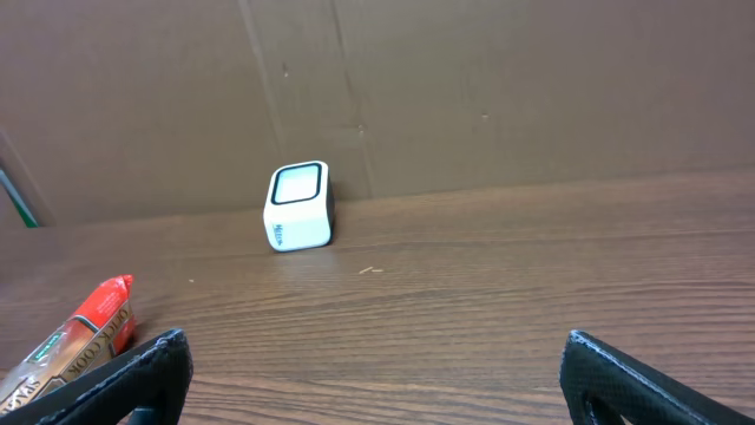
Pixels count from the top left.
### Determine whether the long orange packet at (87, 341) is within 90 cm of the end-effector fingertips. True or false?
true

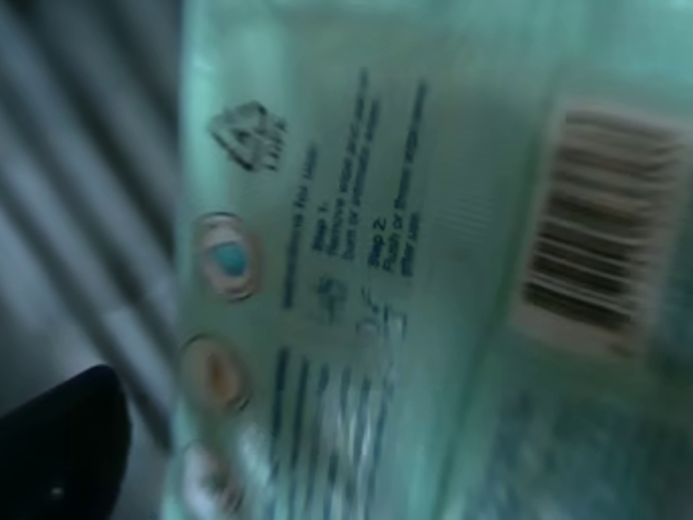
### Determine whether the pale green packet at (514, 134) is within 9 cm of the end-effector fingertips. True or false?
true

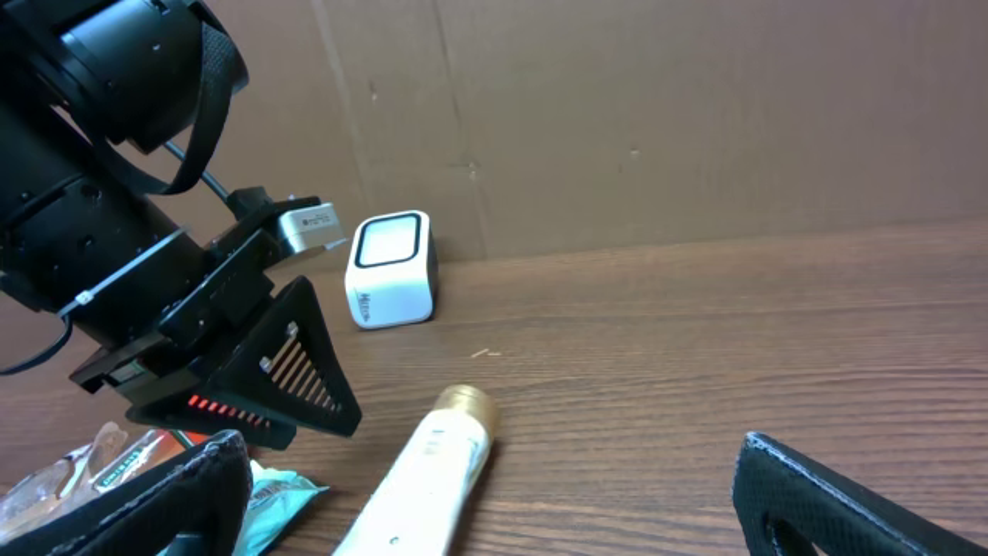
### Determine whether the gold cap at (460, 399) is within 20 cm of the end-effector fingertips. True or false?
false

